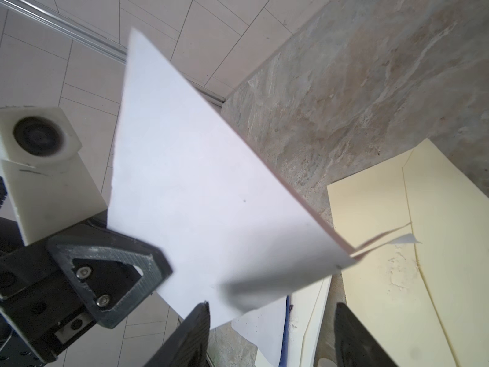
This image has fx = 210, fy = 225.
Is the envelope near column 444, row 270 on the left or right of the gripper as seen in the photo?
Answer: right
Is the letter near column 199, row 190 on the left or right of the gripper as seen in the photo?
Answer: left
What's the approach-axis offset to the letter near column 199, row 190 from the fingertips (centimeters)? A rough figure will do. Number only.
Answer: 1
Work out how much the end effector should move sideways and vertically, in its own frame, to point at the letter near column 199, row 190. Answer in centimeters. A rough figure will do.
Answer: left by 2, then up by 5
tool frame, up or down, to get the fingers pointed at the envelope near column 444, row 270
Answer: down
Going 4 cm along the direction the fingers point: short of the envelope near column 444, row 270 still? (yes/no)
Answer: Yes.
